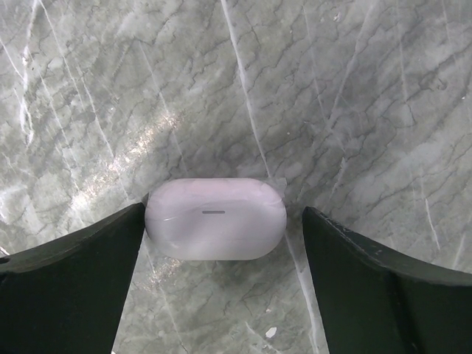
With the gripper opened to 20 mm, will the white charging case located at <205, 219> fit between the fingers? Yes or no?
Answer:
no
